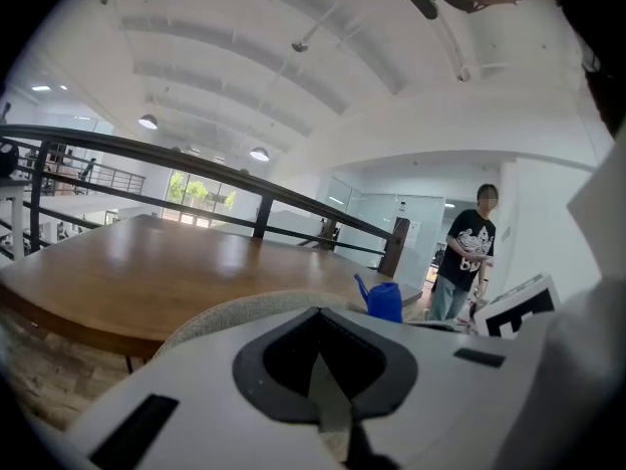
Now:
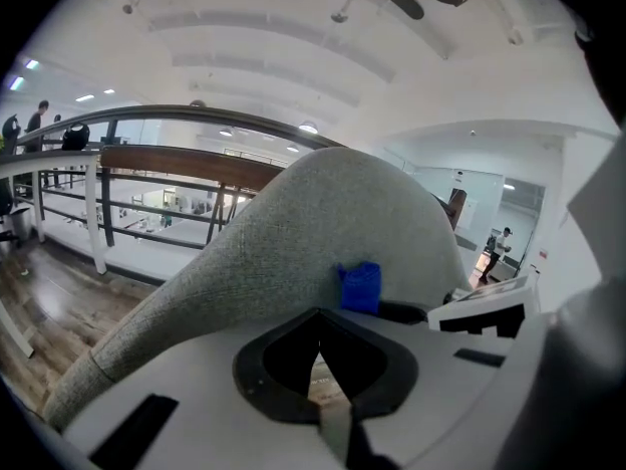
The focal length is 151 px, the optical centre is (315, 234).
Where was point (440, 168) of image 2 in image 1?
[385, 194]
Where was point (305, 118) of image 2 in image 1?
[257, 143]
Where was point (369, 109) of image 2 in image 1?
[320, 140]
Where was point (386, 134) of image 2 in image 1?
[334, 164]
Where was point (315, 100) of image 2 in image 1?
[268, 127]
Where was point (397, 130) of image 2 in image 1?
[345, 161]
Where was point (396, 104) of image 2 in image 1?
[345, 136]
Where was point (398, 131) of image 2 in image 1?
[346, 162]
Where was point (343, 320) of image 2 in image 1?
on the gripper
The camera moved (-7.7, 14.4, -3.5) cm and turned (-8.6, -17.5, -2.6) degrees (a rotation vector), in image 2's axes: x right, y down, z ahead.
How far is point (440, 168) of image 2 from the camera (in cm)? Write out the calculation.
Match in image 1: (385, 194)
Lens distortion: too large to triangulate
Estimated depth ~ 318.4 cm
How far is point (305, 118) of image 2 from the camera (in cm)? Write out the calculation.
Match in image 1: (257, 143)
Lens distortion: too large to triangulate
Estimated depth ~ 459.9 cm
